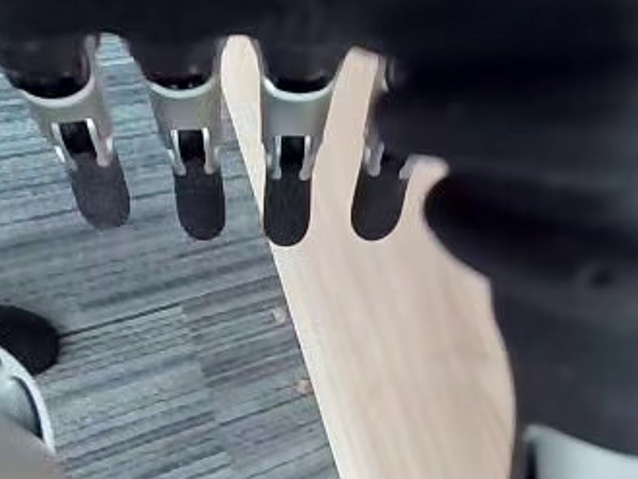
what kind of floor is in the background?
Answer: grey streaky carpet, looks like tiles
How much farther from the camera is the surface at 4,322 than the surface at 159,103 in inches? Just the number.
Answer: 15.8
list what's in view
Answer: robot hand with dark fingertips, pale wooden surface, grey streaked floor, partial black and white object at the left edge
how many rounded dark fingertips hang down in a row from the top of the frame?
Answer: four
